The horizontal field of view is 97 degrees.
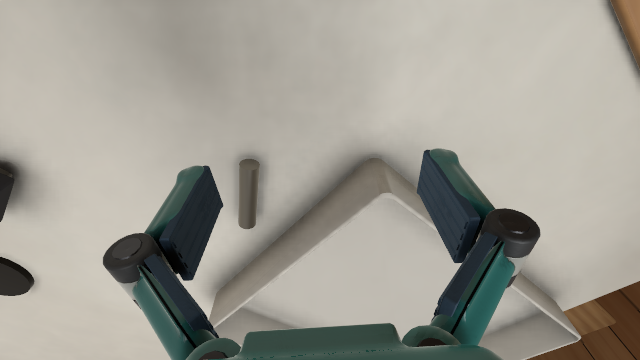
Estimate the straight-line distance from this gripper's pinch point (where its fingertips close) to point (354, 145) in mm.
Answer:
99

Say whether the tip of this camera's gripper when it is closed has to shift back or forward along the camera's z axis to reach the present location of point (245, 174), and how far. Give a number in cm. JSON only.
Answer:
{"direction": "forward", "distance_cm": 8.6}

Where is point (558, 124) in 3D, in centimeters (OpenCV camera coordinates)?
(18.5, -4.3, 22.2)

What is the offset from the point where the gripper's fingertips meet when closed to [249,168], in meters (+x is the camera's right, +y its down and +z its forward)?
(-0.054, -0.008, 0.085)

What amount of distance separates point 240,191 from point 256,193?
0.043 feet

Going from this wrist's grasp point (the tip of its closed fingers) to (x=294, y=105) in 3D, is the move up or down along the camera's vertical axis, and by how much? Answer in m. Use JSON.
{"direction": "up", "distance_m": 0.053}

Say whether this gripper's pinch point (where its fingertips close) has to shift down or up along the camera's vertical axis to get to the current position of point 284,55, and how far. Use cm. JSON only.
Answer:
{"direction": "up", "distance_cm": 8.0}

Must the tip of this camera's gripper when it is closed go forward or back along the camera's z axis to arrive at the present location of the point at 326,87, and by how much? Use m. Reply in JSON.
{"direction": "forward", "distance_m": 0.063}

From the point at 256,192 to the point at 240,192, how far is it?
1.3 cm

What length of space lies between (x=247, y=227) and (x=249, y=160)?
65mm

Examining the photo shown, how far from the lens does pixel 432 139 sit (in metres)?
0.227

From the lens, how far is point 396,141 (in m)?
0.227

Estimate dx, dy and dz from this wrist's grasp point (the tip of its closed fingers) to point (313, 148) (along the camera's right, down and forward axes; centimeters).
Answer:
(-0.4, -2.4, 9.2)

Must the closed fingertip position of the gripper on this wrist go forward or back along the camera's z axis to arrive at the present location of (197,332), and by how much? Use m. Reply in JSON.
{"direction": "back", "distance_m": 0.061}

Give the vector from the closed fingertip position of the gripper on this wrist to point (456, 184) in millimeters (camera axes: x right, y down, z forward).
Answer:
(52, 3, -30)

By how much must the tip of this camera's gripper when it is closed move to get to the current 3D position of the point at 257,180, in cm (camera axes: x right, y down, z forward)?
(-5.0, 0.1, 9.5)

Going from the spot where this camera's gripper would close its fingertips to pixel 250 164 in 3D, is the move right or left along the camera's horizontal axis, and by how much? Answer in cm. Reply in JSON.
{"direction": "left", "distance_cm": 5.4}

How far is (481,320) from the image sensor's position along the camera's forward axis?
75 mm

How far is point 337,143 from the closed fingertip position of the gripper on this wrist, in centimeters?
9.5

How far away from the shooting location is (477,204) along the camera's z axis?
98mm
